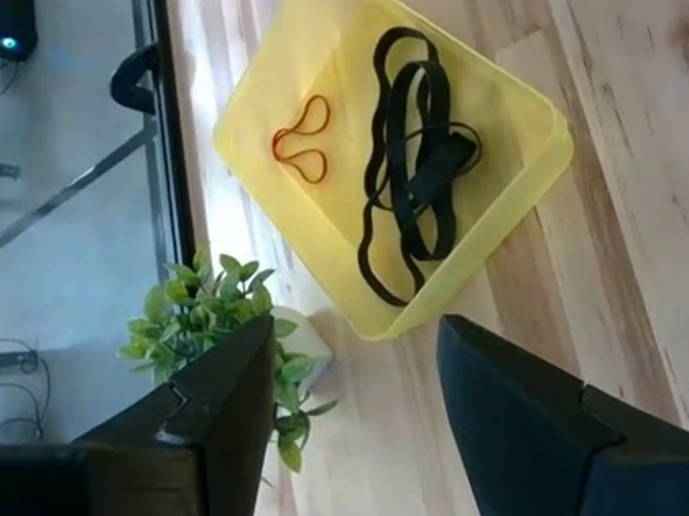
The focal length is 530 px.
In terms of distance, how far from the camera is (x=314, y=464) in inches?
18.37

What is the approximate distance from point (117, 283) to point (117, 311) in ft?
0.417

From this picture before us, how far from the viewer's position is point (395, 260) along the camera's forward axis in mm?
421

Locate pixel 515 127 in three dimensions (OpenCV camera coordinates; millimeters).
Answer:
(117, -90, 369)

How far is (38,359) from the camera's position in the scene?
9.333ft

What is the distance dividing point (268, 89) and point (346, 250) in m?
0.163

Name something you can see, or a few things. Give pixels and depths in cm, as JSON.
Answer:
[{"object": "yellow bin", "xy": [280, 58], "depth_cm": 45.9}]

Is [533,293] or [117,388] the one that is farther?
[117,388]

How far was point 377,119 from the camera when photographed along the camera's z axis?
425 mm

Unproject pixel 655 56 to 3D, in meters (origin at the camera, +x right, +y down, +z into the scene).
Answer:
(0.182, -0.118, 0.318)

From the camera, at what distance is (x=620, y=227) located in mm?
327

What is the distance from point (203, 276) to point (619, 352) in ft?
0.945

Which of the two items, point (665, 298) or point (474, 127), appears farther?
point (474, 127)

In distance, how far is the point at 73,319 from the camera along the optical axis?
2.617 metres

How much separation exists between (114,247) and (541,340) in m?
2.375

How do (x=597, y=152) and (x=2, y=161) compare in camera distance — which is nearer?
(x=597, y=152)

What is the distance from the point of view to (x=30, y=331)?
2924 millimetres

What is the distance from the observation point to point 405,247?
0.401m
